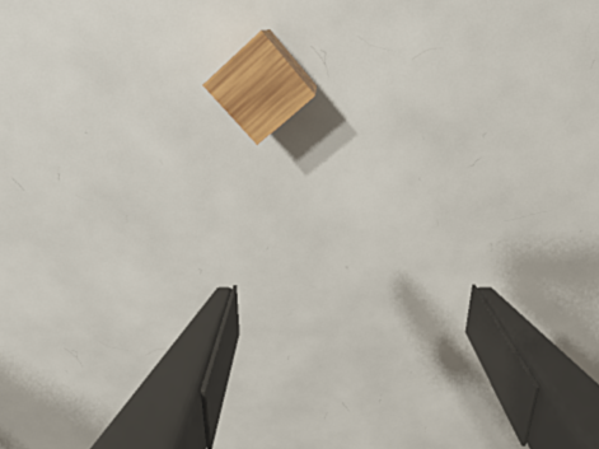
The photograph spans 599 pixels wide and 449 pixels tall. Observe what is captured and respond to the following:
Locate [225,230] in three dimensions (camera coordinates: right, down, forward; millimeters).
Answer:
(-44, 4, 286)

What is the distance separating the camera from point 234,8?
235 mm

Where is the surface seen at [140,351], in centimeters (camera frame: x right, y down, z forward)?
(-10.6, 8.6, 32.5)

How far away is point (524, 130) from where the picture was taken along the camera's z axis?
25.1cm

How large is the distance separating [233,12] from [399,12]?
0.279ft

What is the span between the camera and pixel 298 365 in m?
0.324

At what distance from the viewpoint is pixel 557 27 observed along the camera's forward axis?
8.99 inches

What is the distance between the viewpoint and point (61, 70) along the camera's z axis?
0.830 ft

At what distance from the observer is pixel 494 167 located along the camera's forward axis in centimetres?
26.0

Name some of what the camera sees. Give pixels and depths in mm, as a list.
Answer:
- cube [261,85]: 214 mm

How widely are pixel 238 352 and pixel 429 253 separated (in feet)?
0.474

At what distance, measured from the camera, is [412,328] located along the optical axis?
1.008 ft

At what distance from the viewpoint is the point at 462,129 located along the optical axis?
0.252m

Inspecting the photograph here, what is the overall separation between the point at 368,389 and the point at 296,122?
194 mm
